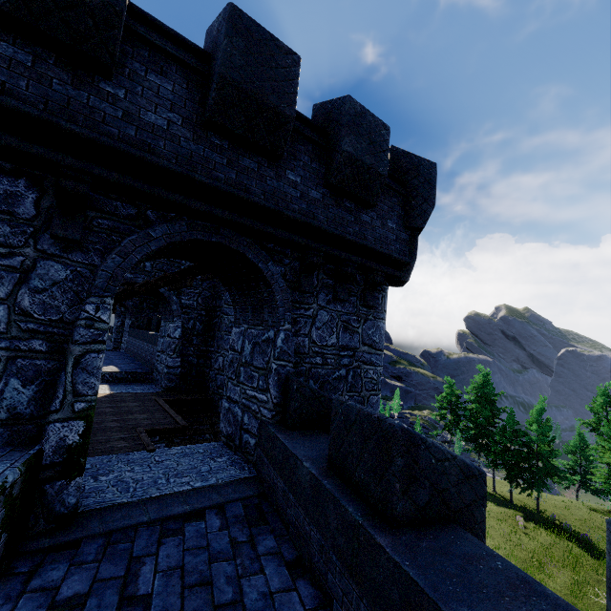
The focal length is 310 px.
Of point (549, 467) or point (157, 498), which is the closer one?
point (157, 498)

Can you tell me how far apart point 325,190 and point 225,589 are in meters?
6.28

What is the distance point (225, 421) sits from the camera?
7.22 m

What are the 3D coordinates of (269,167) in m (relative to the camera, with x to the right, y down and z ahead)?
(-0.64, -2.48, 5.49)

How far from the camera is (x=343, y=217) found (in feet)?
21.6

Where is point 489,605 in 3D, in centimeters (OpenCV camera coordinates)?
(121, 198, 201)

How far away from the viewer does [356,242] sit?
22.1 ft

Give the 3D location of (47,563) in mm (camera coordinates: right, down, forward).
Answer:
(-2772, 2772, 3279)

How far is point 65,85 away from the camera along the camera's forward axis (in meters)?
3.76

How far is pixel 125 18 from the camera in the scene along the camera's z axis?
411 centimetres

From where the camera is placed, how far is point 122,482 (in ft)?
16.3

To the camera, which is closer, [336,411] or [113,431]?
[336,411]

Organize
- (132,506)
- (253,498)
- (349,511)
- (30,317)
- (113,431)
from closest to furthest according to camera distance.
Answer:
(349,511) → (30,317) → (132,506) → (253,498) → (113,431)

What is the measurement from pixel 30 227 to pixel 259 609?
5.09 m

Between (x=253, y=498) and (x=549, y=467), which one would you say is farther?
(x=549, y=467)

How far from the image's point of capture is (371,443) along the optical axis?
10.4 ft

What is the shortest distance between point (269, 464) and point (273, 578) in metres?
1.86

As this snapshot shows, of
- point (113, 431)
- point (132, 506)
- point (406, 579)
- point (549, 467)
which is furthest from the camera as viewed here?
point (549, 467)

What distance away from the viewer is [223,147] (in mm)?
4977

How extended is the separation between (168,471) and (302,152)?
6.47 meters

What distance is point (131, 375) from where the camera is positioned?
13242mm

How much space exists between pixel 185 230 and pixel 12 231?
2.07 meters

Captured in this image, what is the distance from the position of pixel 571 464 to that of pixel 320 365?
56235mm
